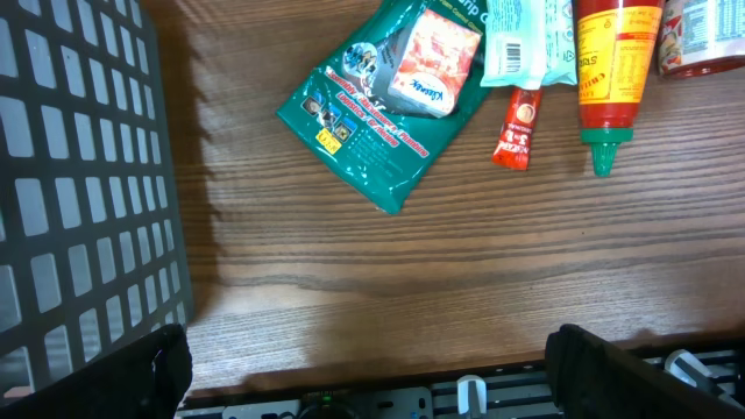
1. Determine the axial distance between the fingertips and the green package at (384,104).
Approx. 0.265 meters.
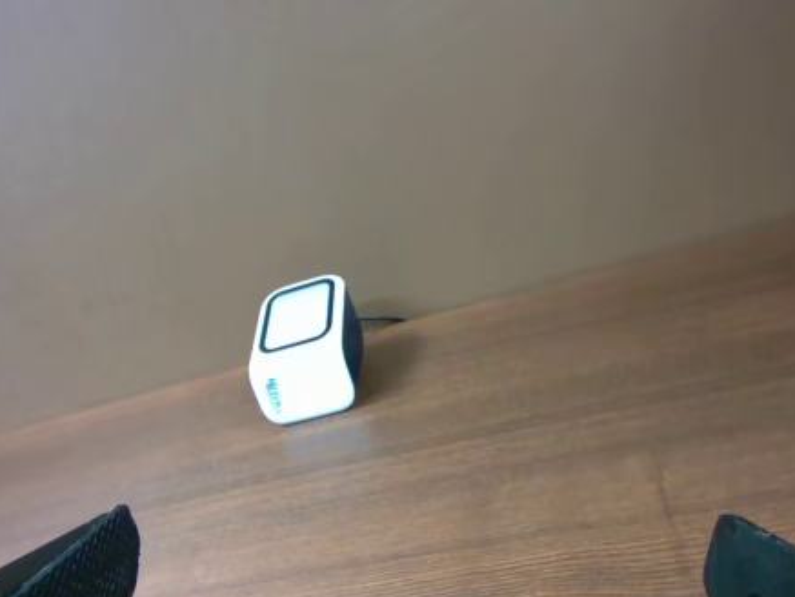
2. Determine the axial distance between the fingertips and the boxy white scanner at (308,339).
Approx. 0.391 meters.
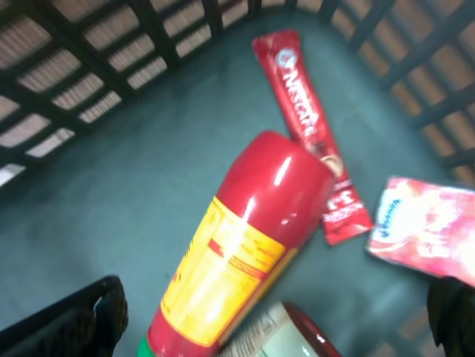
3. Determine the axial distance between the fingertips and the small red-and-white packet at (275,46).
Approx. 0.174 meters.
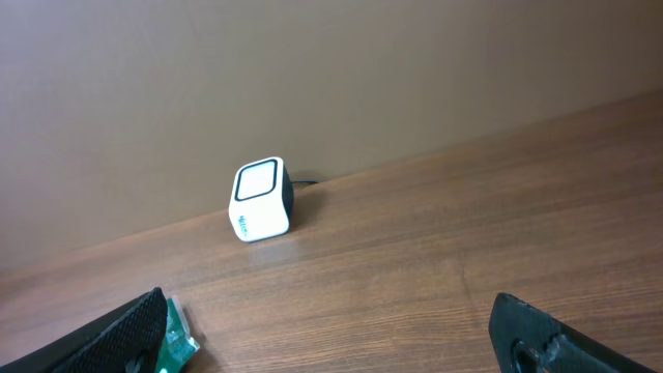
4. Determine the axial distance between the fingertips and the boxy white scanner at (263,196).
Approx. 0.381 meters.
